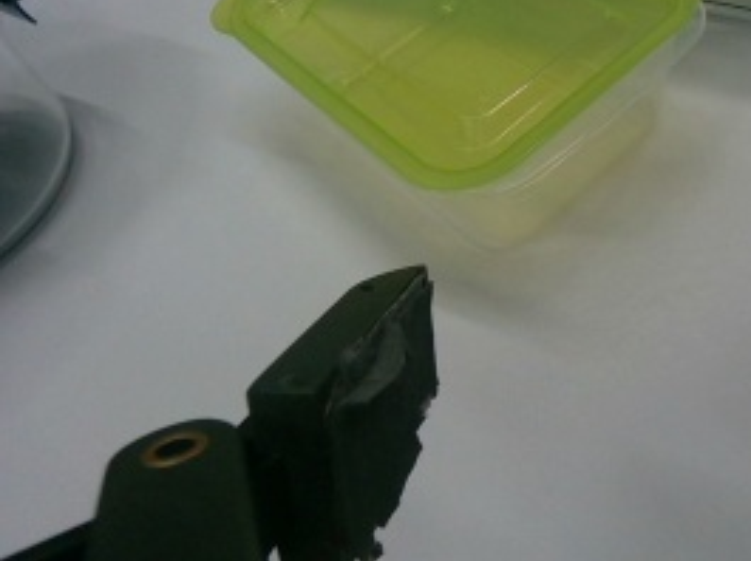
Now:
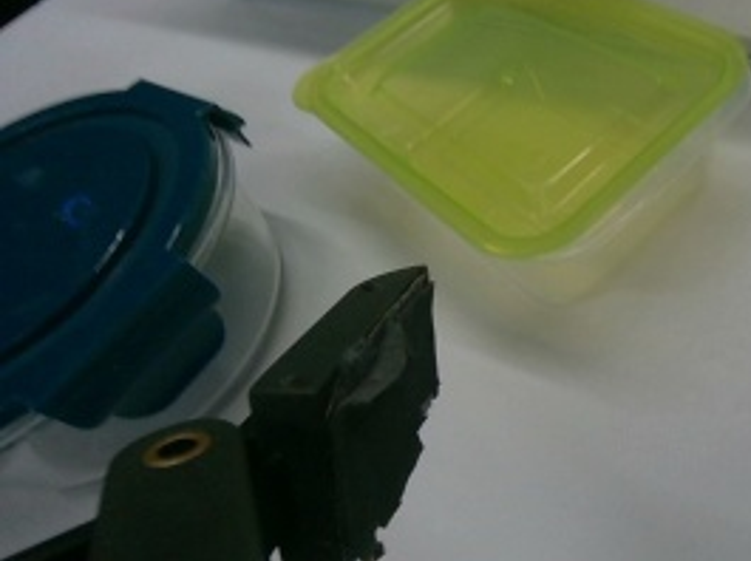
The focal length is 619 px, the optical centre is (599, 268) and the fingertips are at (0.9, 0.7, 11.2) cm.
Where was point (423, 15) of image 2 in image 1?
out of view
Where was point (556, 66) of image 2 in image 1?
out of view
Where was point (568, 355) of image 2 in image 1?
[507, 302]
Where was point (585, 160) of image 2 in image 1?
[524, 94]
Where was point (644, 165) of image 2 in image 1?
[584, 100]
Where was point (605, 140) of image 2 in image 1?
[546, 75]
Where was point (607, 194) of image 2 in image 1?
[545, 128]
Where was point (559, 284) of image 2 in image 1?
[496, 227]
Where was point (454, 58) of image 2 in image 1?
out of view
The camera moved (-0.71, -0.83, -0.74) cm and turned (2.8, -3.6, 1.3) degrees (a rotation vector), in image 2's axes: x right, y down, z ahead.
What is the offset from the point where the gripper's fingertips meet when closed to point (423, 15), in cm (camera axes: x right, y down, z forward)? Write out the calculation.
Match in image 1: out of view, so can't triangulate
Estimated depth ≈ 25.8 cm
Right of the camera = (x - centre x) * depth / focal length = (423 - 599) * 25.8 / 619 = -7.3 cm
Down from the camera = (y - centre y) * depth / focal length = (15 - 268) * 25.8 / 619 = -10.5 cm
From the fingertips = (right, down, depth) - fingertips = (-7.3, -10.5, 25.8) - (0.9, 0.7, 11.2) = (-8.2, -11.2, 14.6) cm
Would the fingertips close on that exact spot? no
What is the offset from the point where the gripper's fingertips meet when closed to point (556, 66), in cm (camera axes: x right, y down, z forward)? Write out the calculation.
Match in image 1: out of view, so can't triangulate
Estimated depth ≈ 22.8 cm
Right of the camera = (x - centre x) * depth / focal length = (556 - 599) * 22.8 / 619 = -1.6 cm
Down from the camera = (y - centre y) * depth / focal length = (66 - 268) * 22.8 / 619 = -7.4 cm
From the fingertips = (right, down, depth) - fingertips = (-1.6, -7.4, 22.8) - (0.9, 0.7, 11.2) = (-2.5, -8.1, 11.6) cm
Would the fingertips close on that exact spot? no
